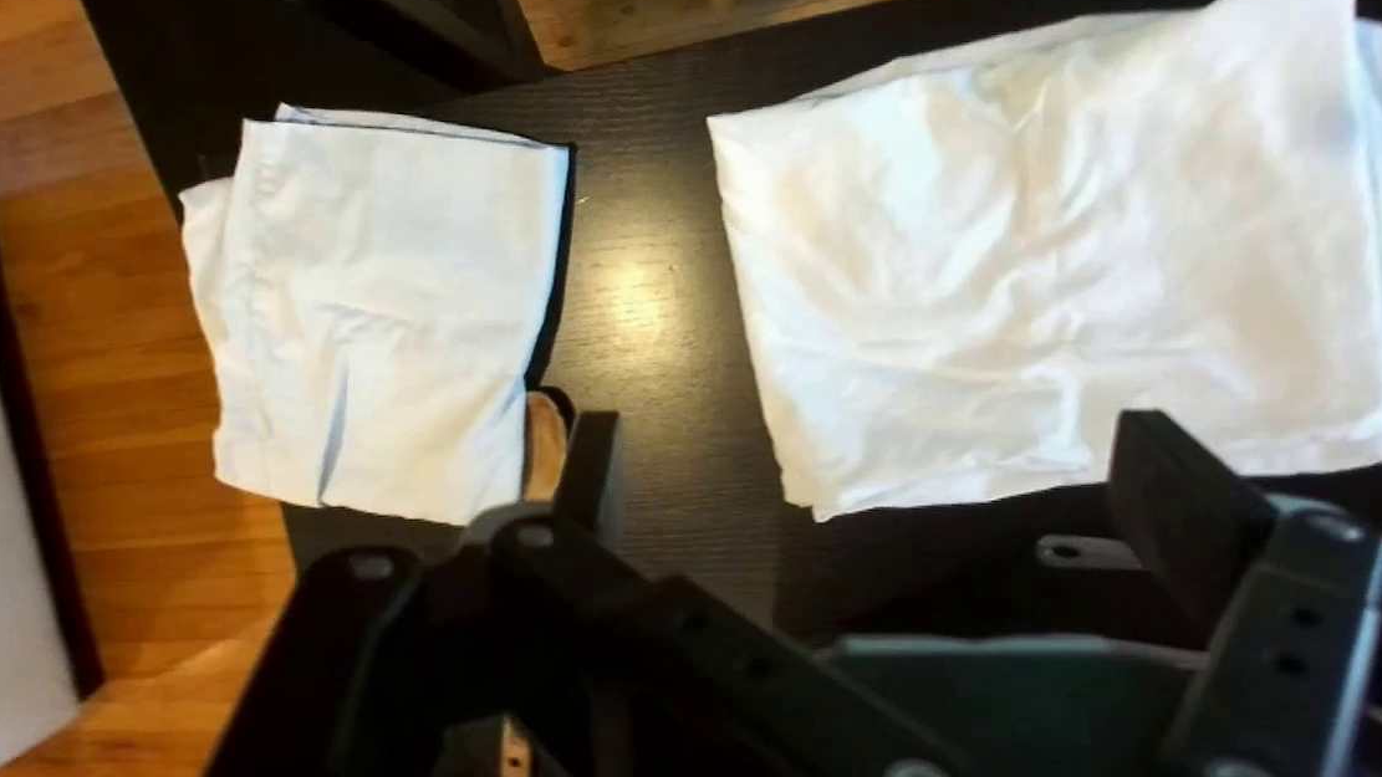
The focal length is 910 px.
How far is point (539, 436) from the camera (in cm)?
62.3
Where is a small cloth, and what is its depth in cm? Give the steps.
Position in the image: (382, 317)
Edges: (333, 506), (385, 113)
Apparent span = √((385 − 333)² + (506 − 113)²) = 396 px
Physical span ≈ 28.2 cm
Depth = focal length × physical span ÷ apparent span = 910 × 28.2 ÷ 396 = 64.8 cm
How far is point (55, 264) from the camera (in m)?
1.66
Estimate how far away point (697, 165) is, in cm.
57.1
